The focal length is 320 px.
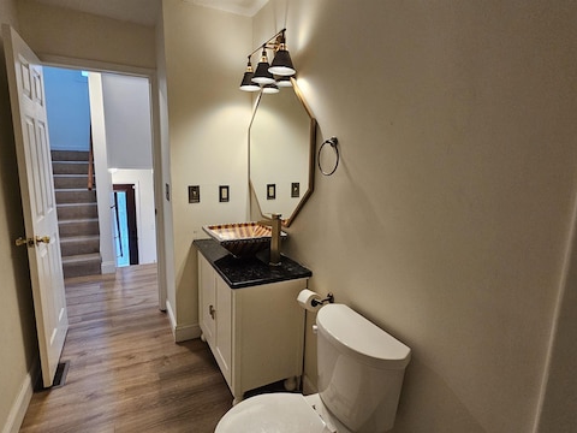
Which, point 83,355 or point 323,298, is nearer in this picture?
point 323,298

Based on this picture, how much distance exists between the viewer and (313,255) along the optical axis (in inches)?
70.1

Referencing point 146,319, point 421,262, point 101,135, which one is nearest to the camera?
point 421,262

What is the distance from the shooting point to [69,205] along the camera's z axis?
427 centimetres

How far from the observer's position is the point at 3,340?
60.8 inches

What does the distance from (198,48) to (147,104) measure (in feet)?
9.10

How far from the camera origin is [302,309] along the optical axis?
6.03 ft

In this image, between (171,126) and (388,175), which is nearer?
(388,175)

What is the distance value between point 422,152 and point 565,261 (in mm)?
524

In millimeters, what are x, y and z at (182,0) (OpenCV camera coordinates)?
(-699, -1413, 2060)

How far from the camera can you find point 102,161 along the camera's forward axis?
3.75 metres

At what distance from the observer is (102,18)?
2.32m

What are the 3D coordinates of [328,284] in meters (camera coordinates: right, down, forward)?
(0.21, 0.35, 1.64)

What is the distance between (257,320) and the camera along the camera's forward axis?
1.72 meters

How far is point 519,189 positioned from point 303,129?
1142 mm

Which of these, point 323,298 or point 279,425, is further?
point 323,298

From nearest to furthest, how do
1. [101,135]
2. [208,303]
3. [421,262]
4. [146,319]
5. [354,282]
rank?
[421,262]
[354,282]
[208,303]
[146,319]
[101,135]

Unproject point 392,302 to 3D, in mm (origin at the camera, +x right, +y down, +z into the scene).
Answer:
(400, 333, 1236)

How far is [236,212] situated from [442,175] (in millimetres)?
1720

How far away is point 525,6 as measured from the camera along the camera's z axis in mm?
774

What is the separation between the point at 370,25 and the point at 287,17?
0.75 m

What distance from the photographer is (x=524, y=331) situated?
2.67 feet

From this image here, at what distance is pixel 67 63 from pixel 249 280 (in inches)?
82.5
